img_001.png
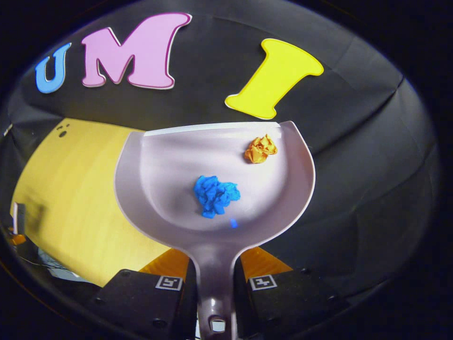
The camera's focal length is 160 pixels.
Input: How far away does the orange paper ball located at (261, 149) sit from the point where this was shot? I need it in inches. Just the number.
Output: 6.4
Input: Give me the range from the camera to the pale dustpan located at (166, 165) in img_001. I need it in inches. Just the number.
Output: 6.3
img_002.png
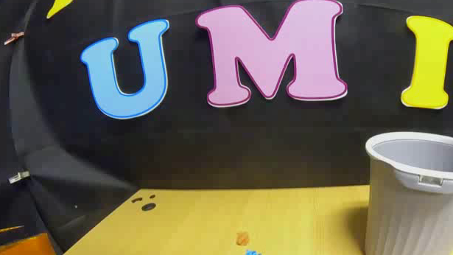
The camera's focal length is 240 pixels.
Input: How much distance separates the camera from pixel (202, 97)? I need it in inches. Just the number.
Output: 28.0
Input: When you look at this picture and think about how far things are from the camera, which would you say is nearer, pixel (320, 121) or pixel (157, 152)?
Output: pixel (320, 121)
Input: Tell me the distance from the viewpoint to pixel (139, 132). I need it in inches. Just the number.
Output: 30.5
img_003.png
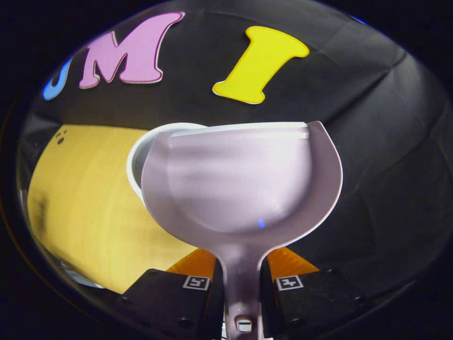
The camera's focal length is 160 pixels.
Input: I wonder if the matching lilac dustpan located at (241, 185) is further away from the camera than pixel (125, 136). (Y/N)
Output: N
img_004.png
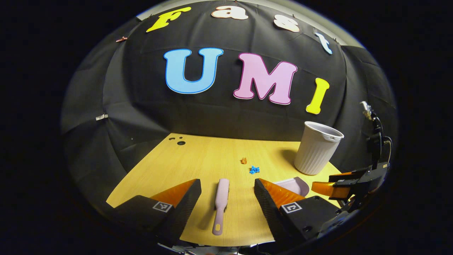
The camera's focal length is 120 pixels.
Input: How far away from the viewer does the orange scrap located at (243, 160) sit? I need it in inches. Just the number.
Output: 21.5
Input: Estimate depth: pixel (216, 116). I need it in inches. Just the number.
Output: 27.0
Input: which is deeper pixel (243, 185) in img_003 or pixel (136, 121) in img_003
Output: pixel (136, 121) in img_003
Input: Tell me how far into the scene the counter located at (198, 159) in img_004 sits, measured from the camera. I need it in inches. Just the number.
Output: 21.5
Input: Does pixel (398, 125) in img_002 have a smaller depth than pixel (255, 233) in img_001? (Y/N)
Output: N
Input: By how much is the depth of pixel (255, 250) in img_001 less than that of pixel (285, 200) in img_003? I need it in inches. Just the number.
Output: 1.3
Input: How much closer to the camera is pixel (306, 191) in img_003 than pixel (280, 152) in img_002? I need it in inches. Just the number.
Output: 22.2
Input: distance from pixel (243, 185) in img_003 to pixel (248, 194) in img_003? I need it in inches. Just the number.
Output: 0.5
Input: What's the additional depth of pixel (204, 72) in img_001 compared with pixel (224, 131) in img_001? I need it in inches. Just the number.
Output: 1.1
